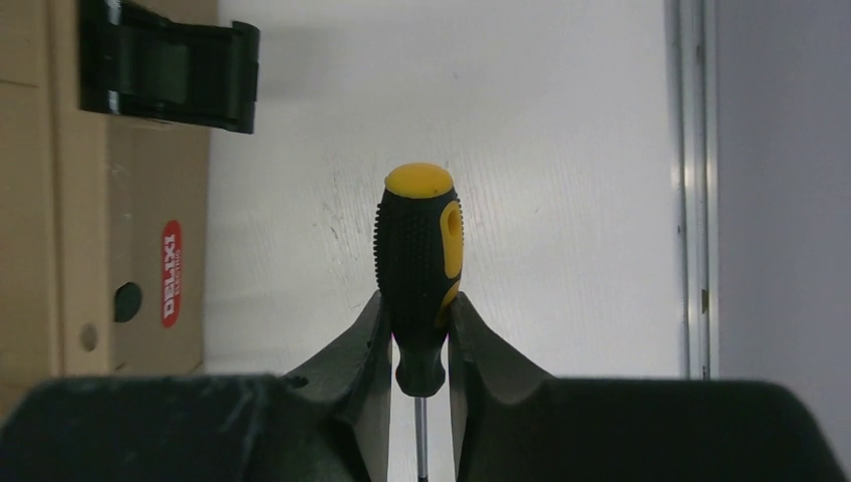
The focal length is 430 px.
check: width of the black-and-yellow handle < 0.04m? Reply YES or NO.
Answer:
YES
